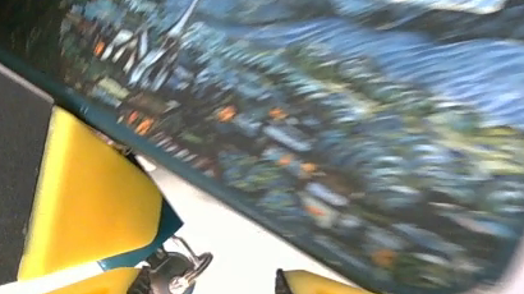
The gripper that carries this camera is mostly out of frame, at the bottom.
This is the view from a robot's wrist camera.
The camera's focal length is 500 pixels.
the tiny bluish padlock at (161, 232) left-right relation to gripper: Left
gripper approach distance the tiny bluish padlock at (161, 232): 3.3 centimetres
